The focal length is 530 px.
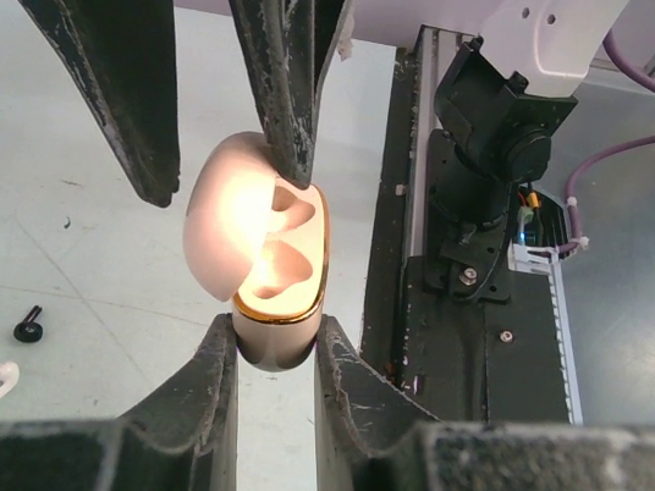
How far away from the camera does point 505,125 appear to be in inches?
14.24

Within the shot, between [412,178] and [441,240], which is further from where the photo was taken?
[412,178]

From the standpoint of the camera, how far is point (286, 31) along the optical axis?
4.30 inches

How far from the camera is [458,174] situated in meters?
0.436

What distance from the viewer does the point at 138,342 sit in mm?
365

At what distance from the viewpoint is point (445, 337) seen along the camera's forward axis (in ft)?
1.315

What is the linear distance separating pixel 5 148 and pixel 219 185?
449 mm

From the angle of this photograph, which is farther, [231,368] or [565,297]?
[565,297]

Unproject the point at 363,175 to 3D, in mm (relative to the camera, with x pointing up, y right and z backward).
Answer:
(67, 33, -507)

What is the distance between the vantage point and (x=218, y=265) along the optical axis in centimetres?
11.0

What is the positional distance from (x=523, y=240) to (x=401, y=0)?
36.8cm

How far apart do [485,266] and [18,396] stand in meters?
0.355

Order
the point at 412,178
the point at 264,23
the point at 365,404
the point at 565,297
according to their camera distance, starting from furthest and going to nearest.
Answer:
the point at 412,178
the point at 565,297
the point at 264,23
the point at 365,404

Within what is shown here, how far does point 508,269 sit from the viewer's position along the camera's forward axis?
17.43 inches

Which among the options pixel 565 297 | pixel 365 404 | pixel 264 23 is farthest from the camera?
pixel 565 297

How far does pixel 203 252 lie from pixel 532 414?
12.97 inches

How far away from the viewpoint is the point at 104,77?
118 mm

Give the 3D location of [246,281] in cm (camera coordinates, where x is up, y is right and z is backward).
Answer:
(-0.8, -1.8, -11.8)

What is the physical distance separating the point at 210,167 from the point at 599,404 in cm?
37.0

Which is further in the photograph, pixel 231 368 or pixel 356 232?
pixel 356 232

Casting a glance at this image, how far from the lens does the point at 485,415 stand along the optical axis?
36.5cm

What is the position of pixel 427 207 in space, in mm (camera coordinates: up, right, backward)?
(34, 88, -478)
